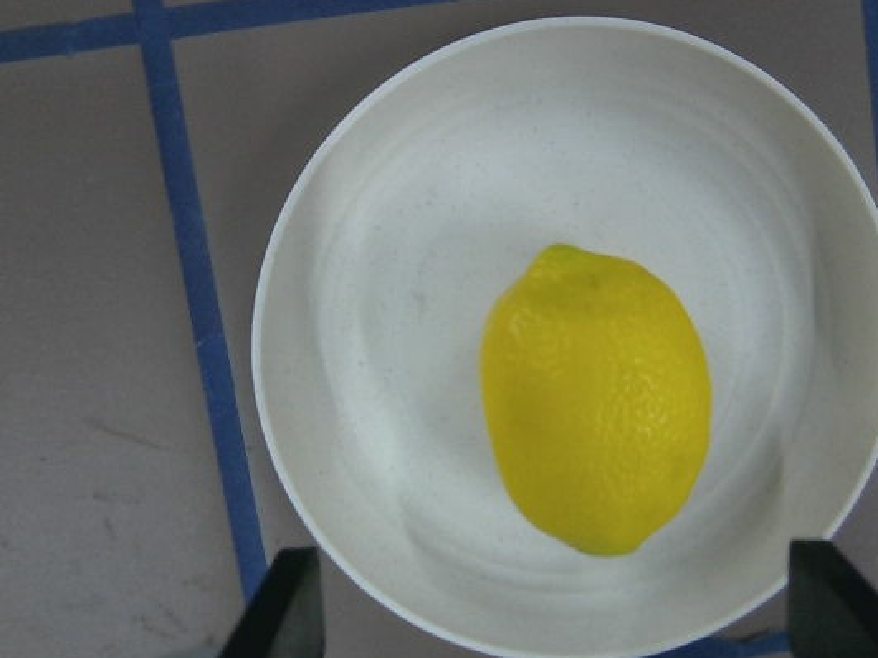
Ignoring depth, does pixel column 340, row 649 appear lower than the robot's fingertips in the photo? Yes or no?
Yes.
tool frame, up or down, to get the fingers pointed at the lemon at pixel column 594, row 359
Up.
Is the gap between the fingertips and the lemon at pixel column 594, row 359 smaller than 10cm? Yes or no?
Yes.
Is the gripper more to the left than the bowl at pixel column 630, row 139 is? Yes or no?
Yes.
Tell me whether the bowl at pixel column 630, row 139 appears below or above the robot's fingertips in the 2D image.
Above.
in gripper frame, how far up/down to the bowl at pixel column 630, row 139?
94mm up.
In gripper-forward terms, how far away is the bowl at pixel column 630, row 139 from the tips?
99mm forward.
